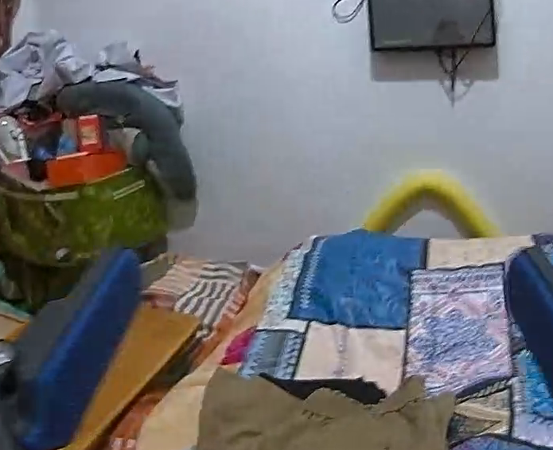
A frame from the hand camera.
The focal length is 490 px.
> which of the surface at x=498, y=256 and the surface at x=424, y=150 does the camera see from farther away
The surface at x=424, y=150
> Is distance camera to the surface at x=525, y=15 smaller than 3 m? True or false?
True
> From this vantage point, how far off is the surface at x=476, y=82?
Roughly 1.40 m
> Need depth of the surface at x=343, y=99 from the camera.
Roughly 1.57 m
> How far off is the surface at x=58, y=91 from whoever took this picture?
Roughly 1.71 m
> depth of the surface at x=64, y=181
Roughly 1.51 m
